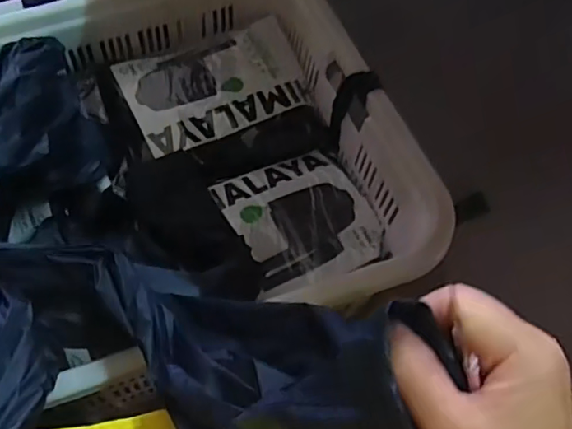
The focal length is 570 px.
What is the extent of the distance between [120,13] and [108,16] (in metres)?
0.02

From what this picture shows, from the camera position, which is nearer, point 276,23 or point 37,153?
point 37,153

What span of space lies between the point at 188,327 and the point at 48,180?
1.191 feet

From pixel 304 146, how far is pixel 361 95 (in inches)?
5.38

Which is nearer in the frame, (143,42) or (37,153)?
(37,153)

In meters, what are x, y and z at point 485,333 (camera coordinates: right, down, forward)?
(0.078, 0.047, 0.237)

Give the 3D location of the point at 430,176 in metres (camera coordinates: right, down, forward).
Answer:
(0.176, -0.046, 0.730)

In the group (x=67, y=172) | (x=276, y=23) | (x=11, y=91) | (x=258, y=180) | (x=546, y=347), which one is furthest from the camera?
(x=276, y=23)

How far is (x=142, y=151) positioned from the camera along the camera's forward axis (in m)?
0.83

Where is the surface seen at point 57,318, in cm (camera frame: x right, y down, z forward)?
(-24.1, 11.0, 57.8)

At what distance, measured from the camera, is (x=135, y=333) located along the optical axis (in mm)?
523

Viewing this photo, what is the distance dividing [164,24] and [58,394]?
62.5cm

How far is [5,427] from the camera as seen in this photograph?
1.299ft

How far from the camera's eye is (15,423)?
400mm

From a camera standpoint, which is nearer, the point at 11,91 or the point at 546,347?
the point at 546,347

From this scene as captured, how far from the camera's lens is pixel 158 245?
779 millimetres

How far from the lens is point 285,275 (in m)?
0.79

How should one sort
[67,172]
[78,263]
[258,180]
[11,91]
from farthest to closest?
[258,180] → [67,172] → [11,91] → [78,263]

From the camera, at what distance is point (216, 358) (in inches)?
18.09

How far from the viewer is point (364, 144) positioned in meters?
0.81

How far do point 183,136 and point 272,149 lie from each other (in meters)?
0.14

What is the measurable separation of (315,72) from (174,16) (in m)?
0.25

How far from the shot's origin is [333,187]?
85.1 centimetres
